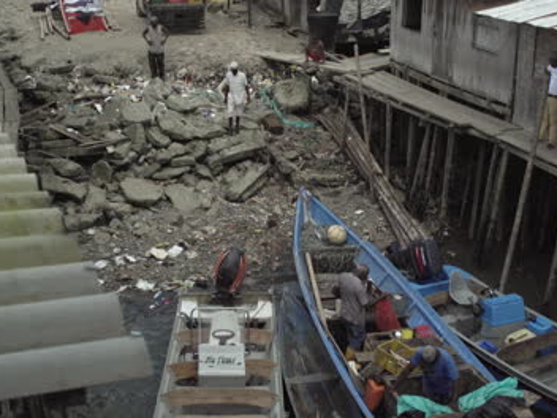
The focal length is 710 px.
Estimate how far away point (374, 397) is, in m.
8.312
